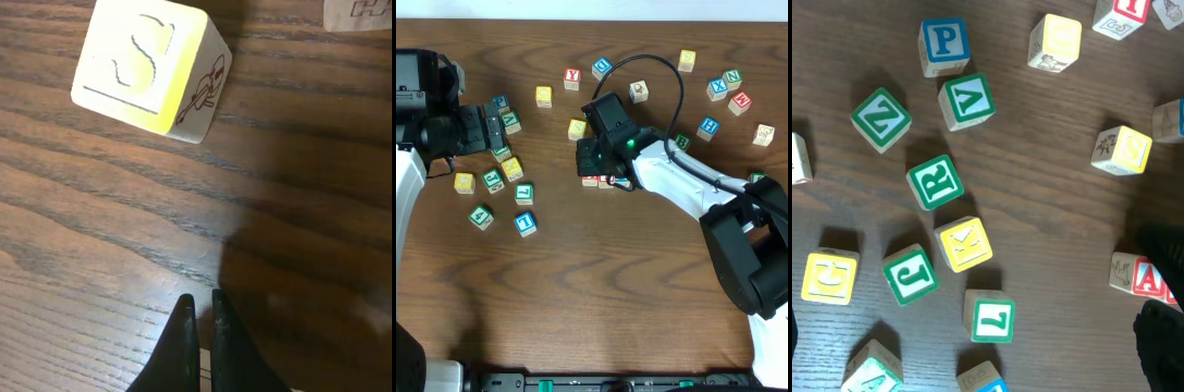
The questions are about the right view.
<question>With the gripper opened to 2in, will the yellow block near [830, 277] fit between the fingers?
A) No B) Yes</question>
<answer>B)</answer>
<question>How much distance separates the camera from the yellow block near [830, 277]?
A) 8.8in B) 4.1in</question>
<answer>A)</answer>
<question>Distance of the green-lettered block near [991, 319] from the lens?
A) 6.1in B) 9.7in C) 3.8in D) 15.6in</question>
<answer>B)</answer>
